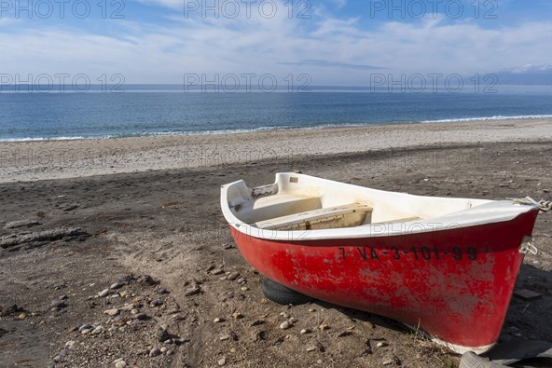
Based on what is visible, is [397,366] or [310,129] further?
[310,129]

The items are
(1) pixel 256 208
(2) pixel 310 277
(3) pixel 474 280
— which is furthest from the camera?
(1) pixel 256 208

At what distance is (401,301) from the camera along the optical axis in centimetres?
415

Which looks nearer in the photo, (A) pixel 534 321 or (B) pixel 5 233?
(A) pixel 534 321

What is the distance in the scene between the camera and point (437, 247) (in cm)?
378

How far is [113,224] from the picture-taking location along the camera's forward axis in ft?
28.7

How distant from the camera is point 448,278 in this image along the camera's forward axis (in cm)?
387

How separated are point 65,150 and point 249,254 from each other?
17.3 m

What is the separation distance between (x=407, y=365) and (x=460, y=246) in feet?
3.84

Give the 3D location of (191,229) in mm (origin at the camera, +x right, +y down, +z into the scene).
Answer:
(-1507, 816, 8310)

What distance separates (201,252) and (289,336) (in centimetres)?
282

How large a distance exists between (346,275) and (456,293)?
946 millimetres

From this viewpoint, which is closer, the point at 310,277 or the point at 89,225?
the point at 310,277

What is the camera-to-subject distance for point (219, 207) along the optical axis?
387 inches

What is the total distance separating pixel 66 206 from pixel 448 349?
8734mm

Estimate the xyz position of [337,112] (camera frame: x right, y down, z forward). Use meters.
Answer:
(7.92, -9.31, 60.38)

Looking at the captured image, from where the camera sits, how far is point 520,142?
20004mm

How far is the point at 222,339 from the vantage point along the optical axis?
4575 millimetres

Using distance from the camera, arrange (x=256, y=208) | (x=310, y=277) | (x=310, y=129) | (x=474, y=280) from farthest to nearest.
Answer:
(x=310, y=129) → (x=256, y=208) → (x=310, y=277) → (x=474, y=280)

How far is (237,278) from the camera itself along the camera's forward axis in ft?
20.0

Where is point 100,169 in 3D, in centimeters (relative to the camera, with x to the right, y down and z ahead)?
(-586, -50, 1551)

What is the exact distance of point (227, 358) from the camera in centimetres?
426

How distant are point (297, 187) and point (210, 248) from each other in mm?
1728
